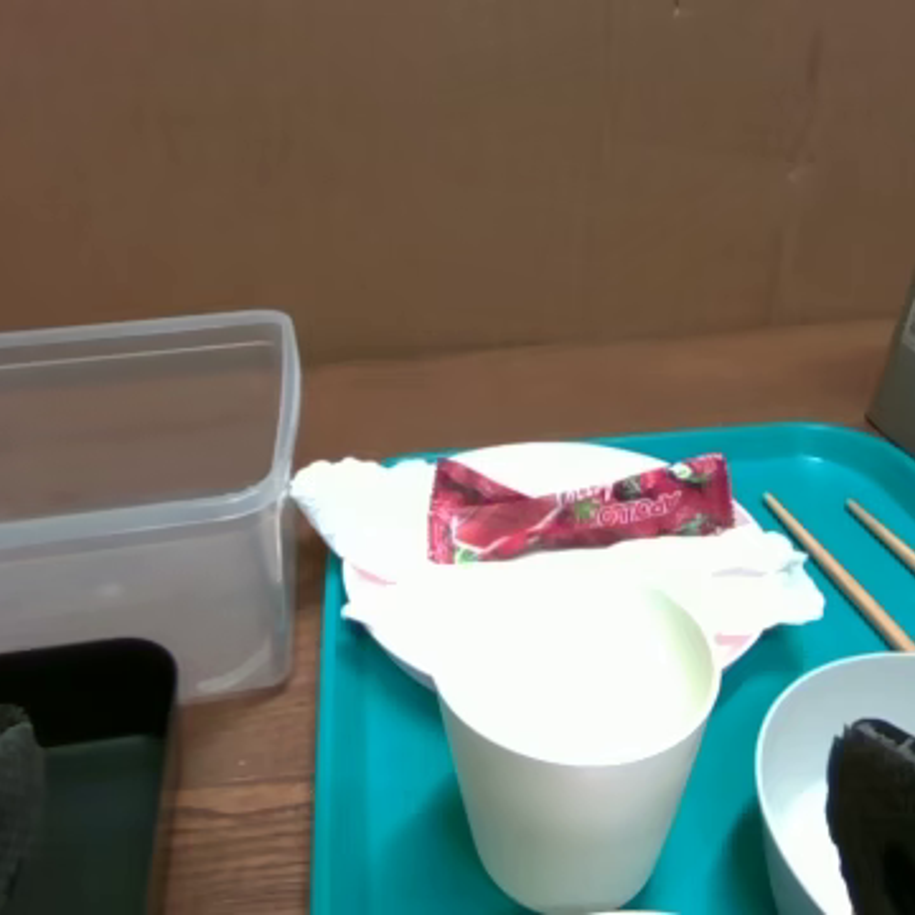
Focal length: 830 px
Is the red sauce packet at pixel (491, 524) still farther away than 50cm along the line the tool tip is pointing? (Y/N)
N
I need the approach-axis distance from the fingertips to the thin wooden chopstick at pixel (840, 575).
Close to 23.3cm.
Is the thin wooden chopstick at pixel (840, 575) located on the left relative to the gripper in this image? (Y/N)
N
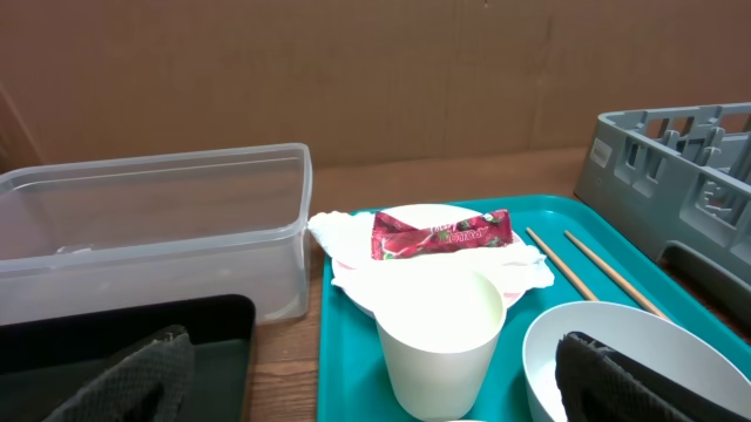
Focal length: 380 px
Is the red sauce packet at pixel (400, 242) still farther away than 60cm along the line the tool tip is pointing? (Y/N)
N
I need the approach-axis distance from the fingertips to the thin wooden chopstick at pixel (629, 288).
Close to 19.9cm.
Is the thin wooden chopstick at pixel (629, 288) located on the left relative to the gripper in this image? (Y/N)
N
